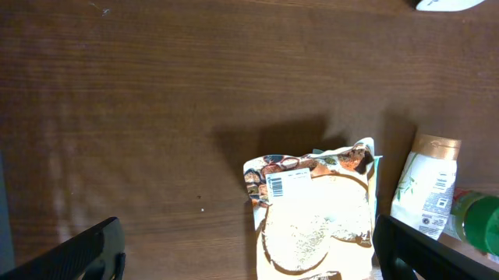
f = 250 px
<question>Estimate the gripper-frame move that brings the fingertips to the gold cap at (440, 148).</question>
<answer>right 23.1 cm, down 6.9 cm and forward 19.8 cm</answer>
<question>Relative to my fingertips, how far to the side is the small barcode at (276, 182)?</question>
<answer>right 2.9 cm</answer>
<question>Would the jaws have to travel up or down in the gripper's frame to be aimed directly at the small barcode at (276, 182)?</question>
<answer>down</answer>
